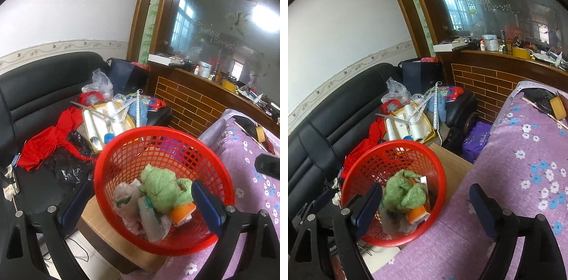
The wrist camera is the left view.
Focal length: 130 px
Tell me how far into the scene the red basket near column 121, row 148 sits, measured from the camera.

20.4 centimetres

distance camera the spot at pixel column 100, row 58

89.5 centimetres

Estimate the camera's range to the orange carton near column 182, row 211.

19.4 centimetres

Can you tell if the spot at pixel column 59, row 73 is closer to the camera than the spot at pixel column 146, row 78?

Yes

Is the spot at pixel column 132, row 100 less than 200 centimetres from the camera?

Yes

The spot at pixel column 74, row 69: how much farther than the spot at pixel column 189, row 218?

55.4 centimetres

